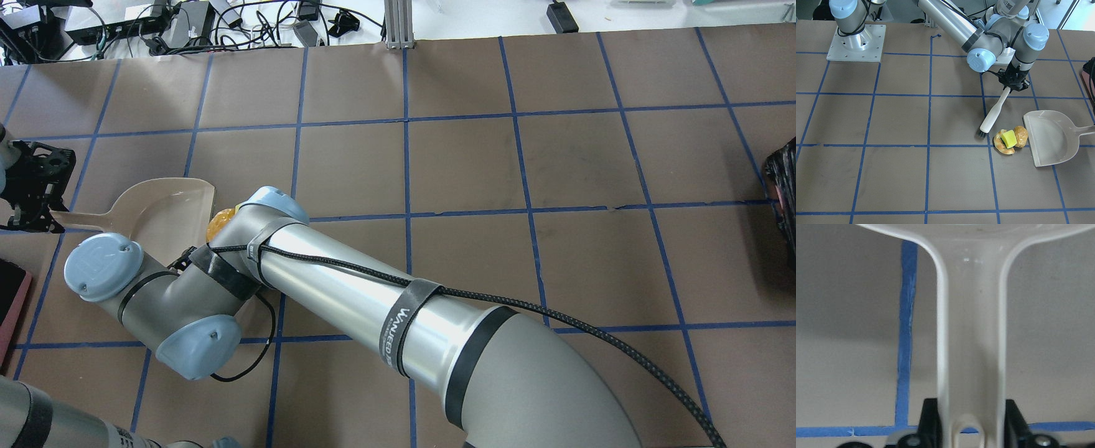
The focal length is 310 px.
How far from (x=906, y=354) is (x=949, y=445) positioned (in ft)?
0.326

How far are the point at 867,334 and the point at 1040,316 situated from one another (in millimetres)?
127

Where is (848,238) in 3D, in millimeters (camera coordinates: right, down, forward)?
(-61, -61, 197)

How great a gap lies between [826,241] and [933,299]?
0.253 feet

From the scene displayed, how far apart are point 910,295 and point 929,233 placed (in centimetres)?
6.8

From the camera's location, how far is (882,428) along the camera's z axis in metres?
0.241

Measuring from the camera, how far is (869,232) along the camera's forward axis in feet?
0.650

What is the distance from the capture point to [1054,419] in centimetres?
26.2

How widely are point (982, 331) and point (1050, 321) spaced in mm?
110

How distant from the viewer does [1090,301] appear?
23.6 cm

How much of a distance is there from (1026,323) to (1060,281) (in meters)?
0.039

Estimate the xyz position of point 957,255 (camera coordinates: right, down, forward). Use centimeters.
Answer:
(0.6, -3.7, 14.6)

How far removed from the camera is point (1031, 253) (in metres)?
0.218

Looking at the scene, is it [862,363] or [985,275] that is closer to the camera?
[985,275]

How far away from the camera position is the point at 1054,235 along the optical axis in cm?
14.7

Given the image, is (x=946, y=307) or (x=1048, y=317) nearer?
(x=946, y=307)

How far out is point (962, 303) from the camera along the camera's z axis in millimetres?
146

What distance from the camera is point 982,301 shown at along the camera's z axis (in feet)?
0.478

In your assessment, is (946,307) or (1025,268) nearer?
(946,307)

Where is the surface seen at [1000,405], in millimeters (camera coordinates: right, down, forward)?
(25, 32, 139)

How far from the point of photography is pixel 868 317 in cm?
21.4

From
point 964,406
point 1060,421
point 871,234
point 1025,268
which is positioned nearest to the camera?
point 964,406

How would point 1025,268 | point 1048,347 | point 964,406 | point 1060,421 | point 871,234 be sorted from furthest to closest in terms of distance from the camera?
point 1060,421, point 1048,347, point 1025,268, point 871,234, point 964,406
